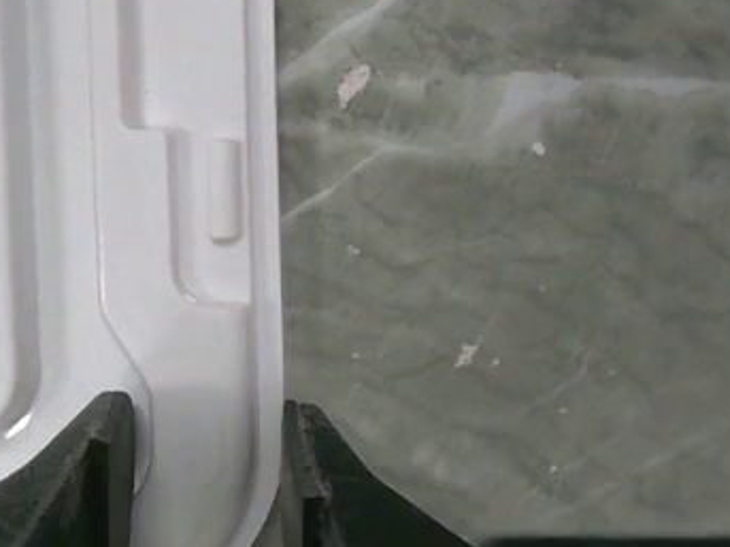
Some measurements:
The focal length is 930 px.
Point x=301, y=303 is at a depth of 15.7 cm.
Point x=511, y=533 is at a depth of 16.0 cm.
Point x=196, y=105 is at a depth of 14.9 cm.
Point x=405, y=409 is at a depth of 15.8 cm.
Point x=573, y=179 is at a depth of 15.7 cm.
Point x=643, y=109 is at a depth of 15.7 cm.
